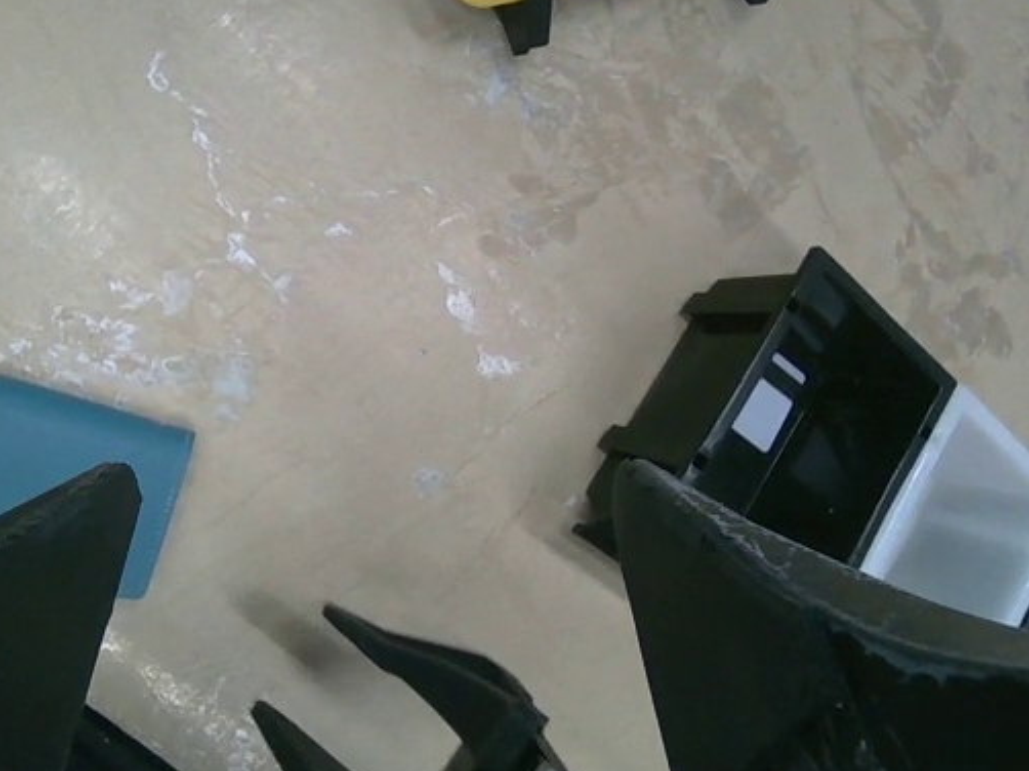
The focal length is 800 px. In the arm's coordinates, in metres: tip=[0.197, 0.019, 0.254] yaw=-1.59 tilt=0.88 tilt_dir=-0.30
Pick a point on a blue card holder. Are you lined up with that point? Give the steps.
Blue card holder: pixel (3, 439)
Spot straight below the gripper: (232, 399)
Offset right in the image ~ -0.095 m
Offset up in the image ~ -0.014 m
Image right, in the arm's axes = (cos(yaw), sin(yaw)) = (cos(-1.59), sin(-1.59)) = (-0.019, -1.000)
Image up, in the arm's axes = (-sin(yaw), cos(yaw)) = (1.000, -0.019)
Move = offset right * image right + offset up * image up = -0.095 * (-0.019, -1.000) + (-0.014) * (1.000, -0.019) = (-0.012, 0.095) m
New position = tip + move = (0.197, 0.019) + (-0.012, 0.095) = (0.185, 0.114) m
Distance to move = sqrt((-0.012)**2 + 0.095**2) = 0.096 m
Lined up (within 0.02 m)? 0.096 >= 0.02, so no
